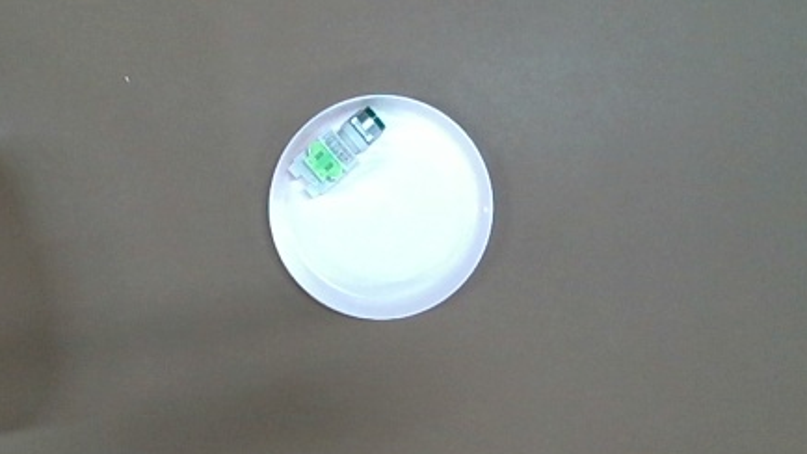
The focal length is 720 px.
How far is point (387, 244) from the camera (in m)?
0.610
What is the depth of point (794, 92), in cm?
58.6
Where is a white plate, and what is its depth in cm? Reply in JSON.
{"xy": [395, 239], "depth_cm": 60.9}
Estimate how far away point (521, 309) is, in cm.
61.5
